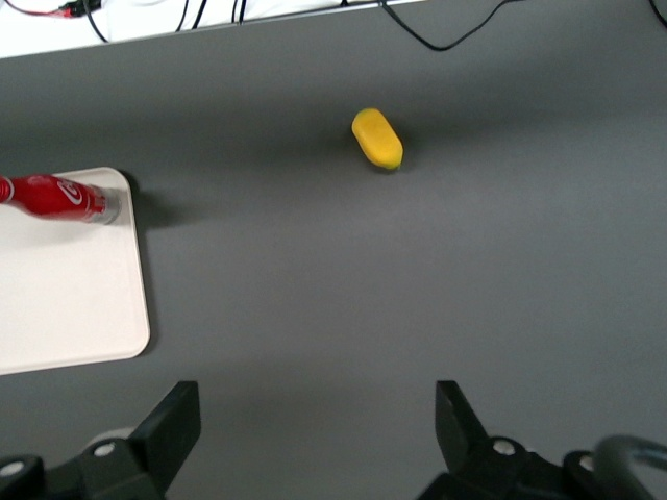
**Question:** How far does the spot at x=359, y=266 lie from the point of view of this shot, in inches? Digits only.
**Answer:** 21.8

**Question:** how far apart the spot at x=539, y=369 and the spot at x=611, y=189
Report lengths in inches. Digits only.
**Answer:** 10.6

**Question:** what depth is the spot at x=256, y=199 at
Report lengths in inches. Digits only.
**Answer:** 21.9

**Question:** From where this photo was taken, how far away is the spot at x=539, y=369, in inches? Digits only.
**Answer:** 21.7

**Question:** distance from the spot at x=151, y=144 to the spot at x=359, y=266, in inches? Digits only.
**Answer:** 13.2

